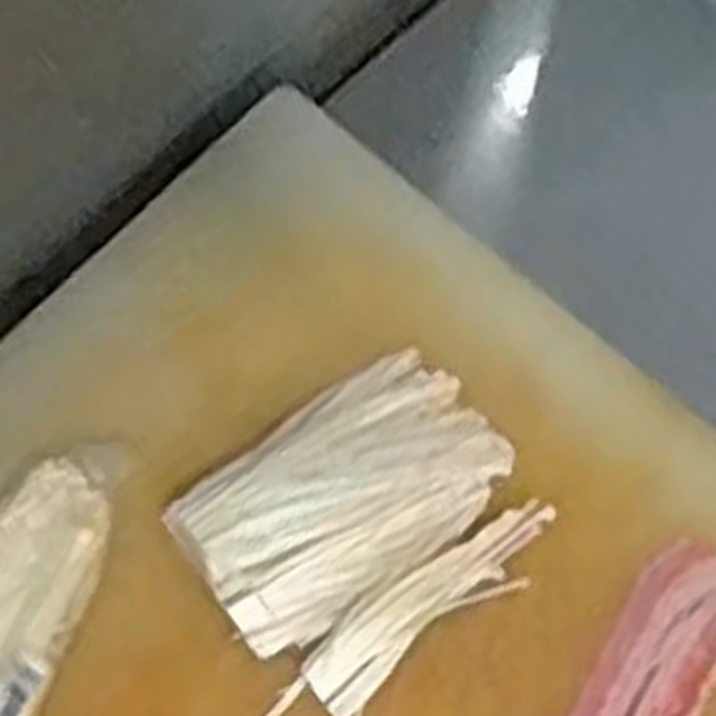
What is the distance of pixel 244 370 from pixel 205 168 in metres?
0.091

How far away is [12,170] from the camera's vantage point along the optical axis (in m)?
0.600

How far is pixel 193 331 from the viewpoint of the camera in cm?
64.4

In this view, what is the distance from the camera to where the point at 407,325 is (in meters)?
0.648

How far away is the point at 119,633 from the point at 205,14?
257 mm

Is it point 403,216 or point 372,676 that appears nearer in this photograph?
point 372,676

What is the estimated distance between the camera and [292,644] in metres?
0.581

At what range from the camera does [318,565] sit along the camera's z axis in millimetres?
581

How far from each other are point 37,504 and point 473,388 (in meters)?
0.189

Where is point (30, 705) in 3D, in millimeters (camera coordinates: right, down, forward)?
(-122, 129, 556)

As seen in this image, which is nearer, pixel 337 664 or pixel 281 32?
pixel 337 664

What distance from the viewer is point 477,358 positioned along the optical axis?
2.115 feet

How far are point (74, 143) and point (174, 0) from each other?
71mm

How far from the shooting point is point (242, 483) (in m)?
0.575

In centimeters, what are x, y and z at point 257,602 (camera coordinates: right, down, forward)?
(-3.8, 9.4, 57.5)

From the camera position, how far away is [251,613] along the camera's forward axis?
1.889ft

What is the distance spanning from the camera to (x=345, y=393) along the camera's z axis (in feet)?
1.978

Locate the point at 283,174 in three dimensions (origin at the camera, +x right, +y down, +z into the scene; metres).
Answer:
(-0.032, -0.079, 0.648)

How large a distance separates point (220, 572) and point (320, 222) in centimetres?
16.5

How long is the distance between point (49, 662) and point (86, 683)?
0.059ft
